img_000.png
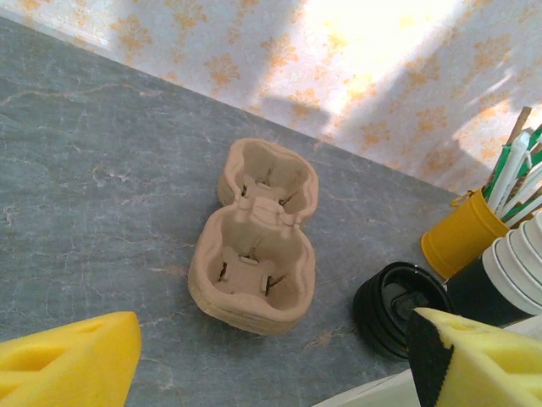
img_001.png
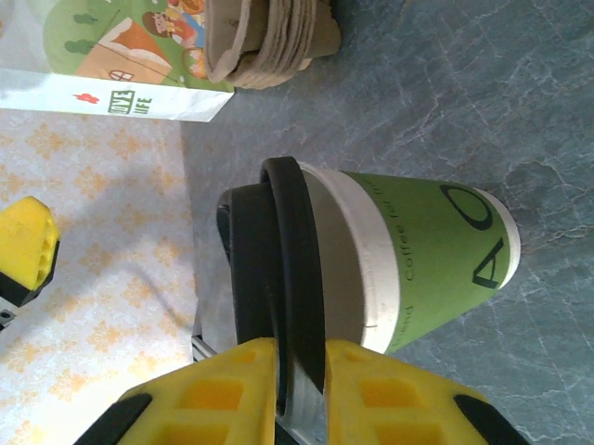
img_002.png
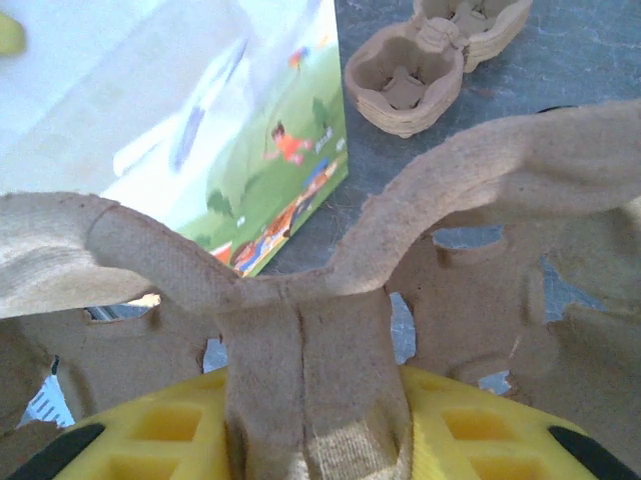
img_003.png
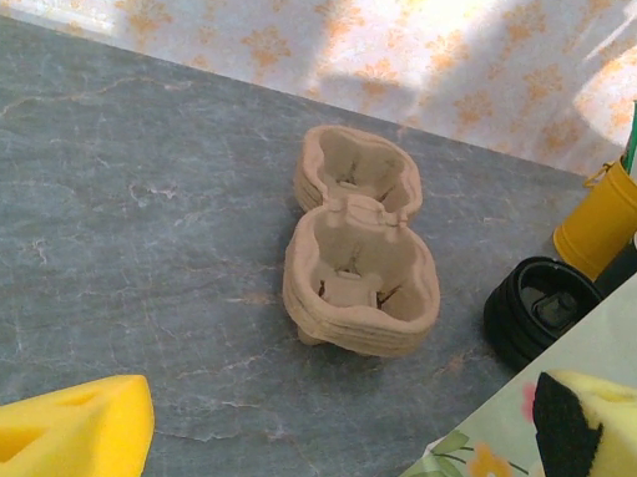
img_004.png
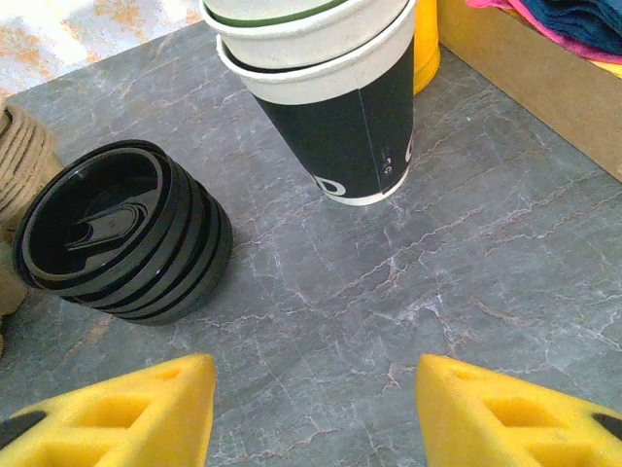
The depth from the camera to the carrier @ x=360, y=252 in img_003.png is 37.7 centimeters.
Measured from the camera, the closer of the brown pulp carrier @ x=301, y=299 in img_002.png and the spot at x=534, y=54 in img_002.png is the brown pulp carrier @ x=301, y=299 in img_002.png.
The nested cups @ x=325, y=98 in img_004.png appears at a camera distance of 15.0 centimeters.
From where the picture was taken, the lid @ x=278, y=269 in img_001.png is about 9.8 centimeters away.
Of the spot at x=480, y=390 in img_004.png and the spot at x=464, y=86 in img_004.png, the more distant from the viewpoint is the spot at x=464, y=86 in img_004.png.
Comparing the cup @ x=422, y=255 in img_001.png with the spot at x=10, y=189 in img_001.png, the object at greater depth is the spot at x=10, y=189 in img_001.png.
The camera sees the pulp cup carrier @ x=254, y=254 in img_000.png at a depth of 33.0 centimeters.
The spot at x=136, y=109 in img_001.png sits 44.6 centimeters from the camera.
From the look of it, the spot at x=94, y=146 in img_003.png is 43.0 centimeters from the camera.
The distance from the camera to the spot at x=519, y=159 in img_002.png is 6.5 centimeters.
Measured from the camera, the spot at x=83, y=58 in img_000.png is 47.1 centimeters away.
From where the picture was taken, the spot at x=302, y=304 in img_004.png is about 21.4 centimeters away.
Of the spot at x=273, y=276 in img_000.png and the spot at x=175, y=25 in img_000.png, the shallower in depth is the spot at x=273, y=276 in img_000.png.
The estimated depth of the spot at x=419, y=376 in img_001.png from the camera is 7.0 centimeters.
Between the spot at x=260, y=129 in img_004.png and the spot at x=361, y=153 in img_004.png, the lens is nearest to the spot at x=361, y=153 in img_004.png.
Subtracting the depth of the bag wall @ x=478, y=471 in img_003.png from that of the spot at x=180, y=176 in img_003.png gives 20.1 centimeters.
